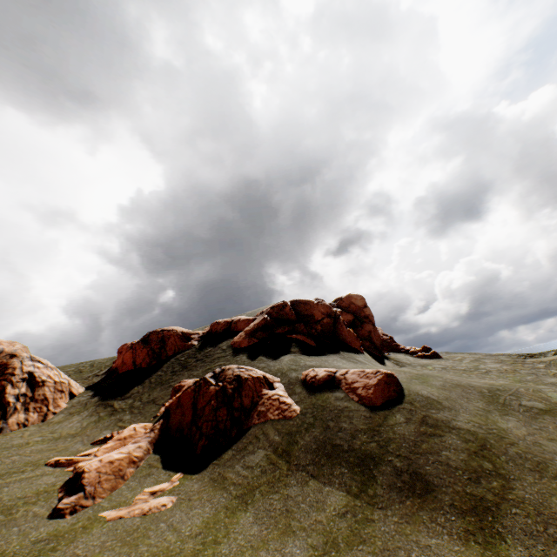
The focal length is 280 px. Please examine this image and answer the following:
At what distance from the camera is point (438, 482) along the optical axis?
8.56m

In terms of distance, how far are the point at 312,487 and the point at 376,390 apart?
5403 mm

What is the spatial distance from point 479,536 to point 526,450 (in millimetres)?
4548

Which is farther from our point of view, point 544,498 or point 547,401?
point 547,401

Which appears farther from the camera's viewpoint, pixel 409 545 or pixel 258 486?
pixel 258 486

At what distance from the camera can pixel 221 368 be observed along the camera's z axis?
16.4m

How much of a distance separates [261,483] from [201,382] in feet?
22.1

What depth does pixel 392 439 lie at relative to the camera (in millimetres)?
10445

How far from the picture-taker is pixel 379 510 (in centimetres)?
816

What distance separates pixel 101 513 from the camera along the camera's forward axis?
29.4 feet

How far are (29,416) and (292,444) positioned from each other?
1745cm

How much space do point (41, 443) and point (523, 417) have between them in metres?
23.7

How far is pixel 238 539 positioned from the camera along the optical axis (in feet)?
25.3

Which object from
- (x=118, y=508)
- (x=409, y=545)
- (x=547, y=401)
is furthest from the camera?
(x=547, y=401)

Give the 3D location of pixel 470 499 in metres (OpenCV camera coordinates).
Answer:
(5.45, 6.28, 7.90)

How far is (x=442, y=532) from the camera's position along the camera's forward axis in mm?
7262

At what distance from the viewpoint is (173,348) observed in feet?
83.2

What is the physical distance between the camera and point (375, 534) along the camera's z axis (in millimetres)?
7406

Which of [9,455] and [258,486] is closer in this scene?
[258,486]

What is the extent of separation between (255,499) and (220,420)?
435 cm

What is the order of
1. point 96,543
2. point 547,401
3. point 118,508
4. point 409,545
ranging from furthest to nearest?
point 547,401 → point 118,508 → point 96,543 → point 409,545

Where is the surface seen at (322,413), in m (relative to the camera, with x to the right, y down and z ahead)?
(2.00, 6.17, 12.70)

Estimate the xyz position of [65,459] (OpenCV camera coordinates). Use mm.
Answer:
(-9473, 8040, 12398)
